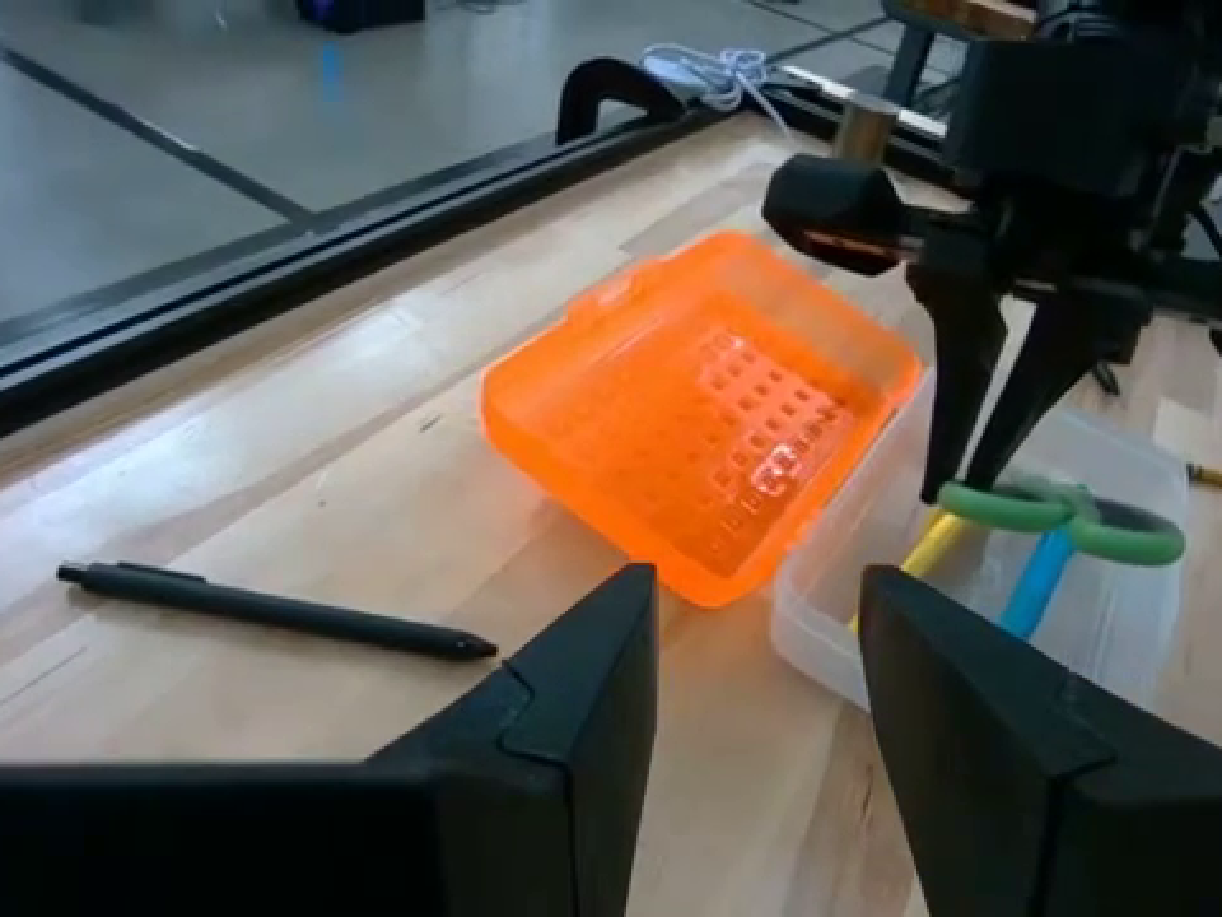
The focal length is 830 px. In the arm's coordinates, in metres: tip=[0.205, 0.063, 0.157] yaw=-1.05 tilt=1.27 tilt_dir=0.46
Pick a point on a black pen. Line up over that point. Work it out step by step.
Black pen: at (126, 582)
Spot straight below the gripper: below the picture
Gap right in the picture: about -0.172 m
Gap up in the picture: about 0.115 m
Picture right, in the arm's axes = (cos(yaw), sin(yaw)) = (cos(-1.05), sin(-1.05)) = (0.498, -0.867)
Picture up, in the arm's axes = (-sin(yaw), cos(yaw)) = (0.867, 0.498)
Move = gap right * picture right + gap up * picture up = -0.172 * (0.498, -0.867) + 0.115 * (0.867, 0.498) = (0.014, 0.206) m
Goal = tip + move = (0.205, 0.063) + (0.014, 0.206) = (0.219, 0.269) m
Distance to move = sqrt(0.014^2 + 0.206^2) = 0.206 m
Lined up to begin with (within 0.02 m)? 0.206 >= 0.02, so no
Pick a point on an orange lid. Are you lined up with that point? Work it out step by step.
Orange lid: at (693, 406)
Spot straight below the gripper: below the picture
Gap right in the picture: about 0.017 m
Gap up in the picture: about 0.261 m
Picture right, in the arm's axes = (cos(yaw), sin(yaw)) = (cos(-1.05), sin(-1.05)) = (0.498, -0.867)
Picture up, in the arm's axes = (-sin(yaw), cos(yaw)) = (0.867, 0.498)
Move = gap right * picture right + gap up * picture up = 0.017 * (0.498, -0.867) + 0.261 * (0.867, 0.498) = (0.235, 0.115) m
Goal = tip + move = (0.205, 0.063) + (0.235, 0.115) = (0.440, 0.178) m
Distance to move = sqrt(0.235^2 + 0.115^2) = 0.262 m
Lined up (within 0.02 m)? 0.262 >= 0.02, so no
